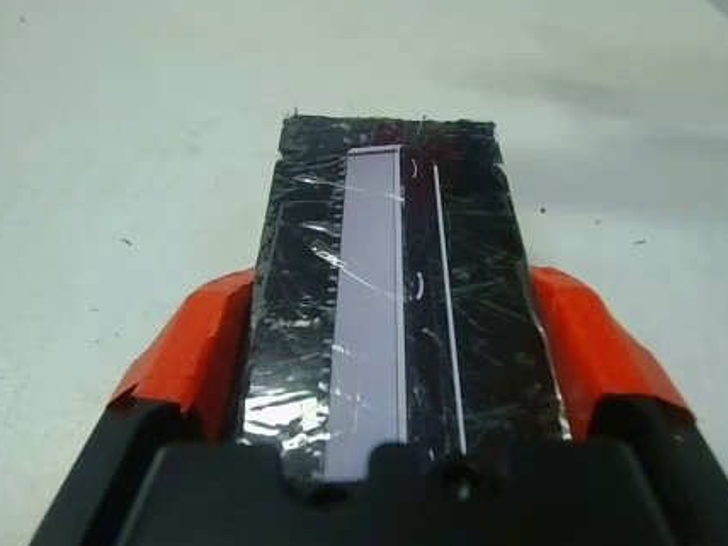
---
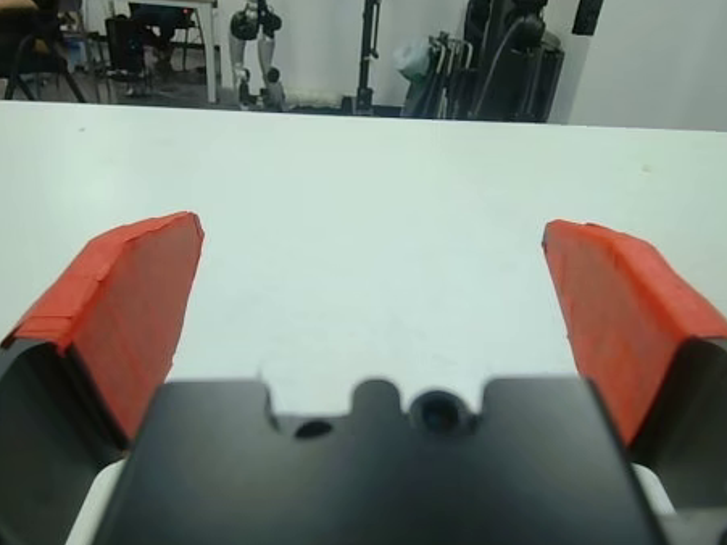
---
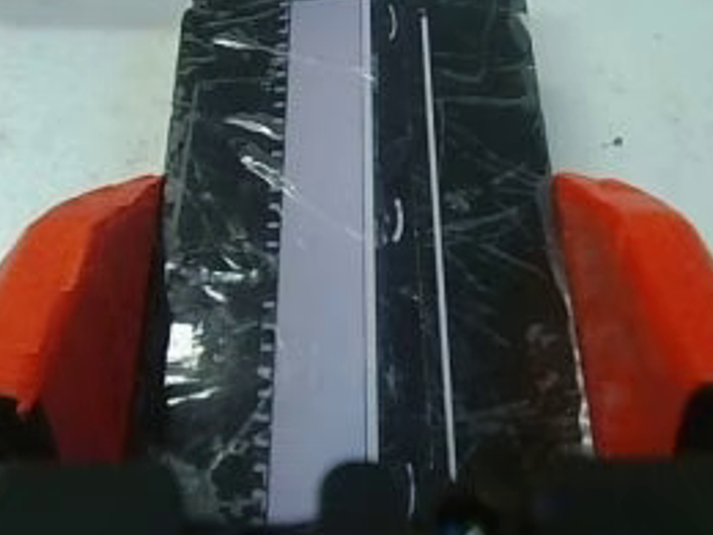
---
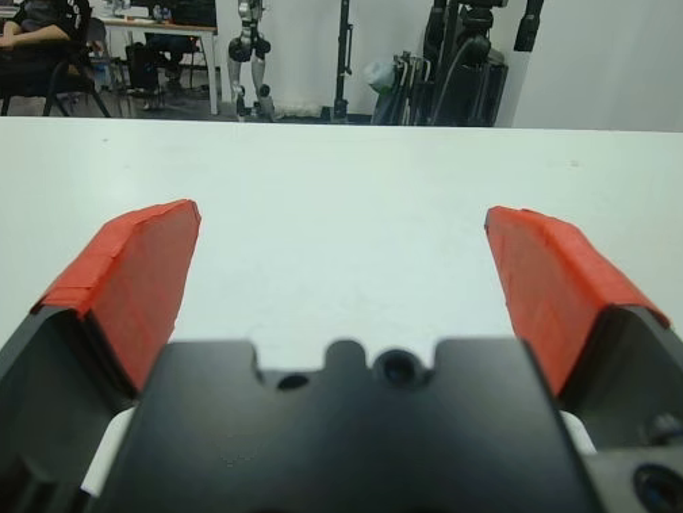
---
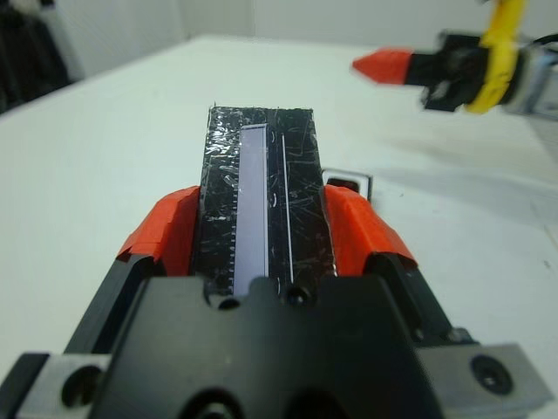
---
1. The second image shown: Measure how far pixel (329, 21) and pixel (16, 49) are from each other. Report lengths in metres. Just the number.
1.888
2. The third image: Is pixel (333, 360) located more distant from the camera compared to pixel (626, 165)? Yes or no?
no
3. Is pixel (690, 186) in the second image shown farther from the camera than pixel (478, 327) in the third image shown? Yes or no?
yes
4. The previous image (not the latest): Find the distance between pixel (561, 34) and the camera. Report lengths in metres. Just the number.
2.698
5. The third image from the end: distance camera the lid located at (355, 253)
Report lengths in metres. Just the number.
0.112
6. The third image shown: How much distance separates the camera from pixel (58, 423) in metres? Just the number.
0.083
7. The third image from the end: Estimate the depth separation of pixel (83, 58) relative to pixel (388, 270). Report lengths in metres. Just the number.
0.041
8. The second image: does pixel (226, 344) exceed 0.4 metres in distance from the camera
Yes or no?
no
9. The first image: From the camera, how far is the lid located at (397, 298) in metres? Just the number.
0.106
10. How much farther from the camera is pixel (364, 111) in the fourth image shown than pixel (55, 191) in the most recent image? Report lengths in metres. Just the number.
3.386
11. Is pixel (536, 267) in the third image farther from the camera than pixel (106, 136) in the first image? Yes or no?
no
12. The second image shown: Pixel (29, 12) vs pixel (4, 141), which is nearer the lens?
pixel (4, 141)
